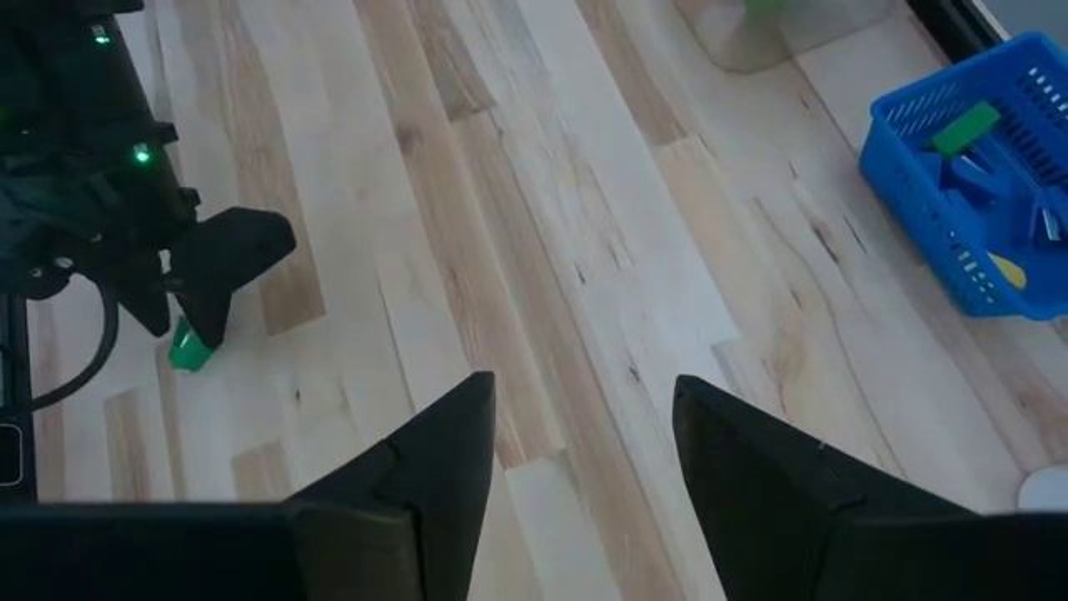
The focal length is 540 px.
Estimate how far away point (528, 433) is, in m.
0.353
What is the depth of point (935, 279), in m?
0.349
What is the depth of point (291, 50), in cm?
46.8
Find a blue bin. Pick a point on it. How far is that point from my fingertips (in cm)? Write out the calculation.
Where the fingertips would meet: pixel (587, 395), depth ~ 10.9 cm
Blue bin: pixel (1013, 77), depth ~ 34.0 cm
Ahead = object depth - fingertip depth = 34.0 - 10.9 = 23.1 cm
Right of the fingertips ~ 29.1 cm
Down from the fingertips ~ -16.0 cm
Total distance = sqrt(ahead**2 + right**2 + down**2) = sqrt(23.1**2 + 29.1**2 + (-16.0)**2) = 40.5 cm
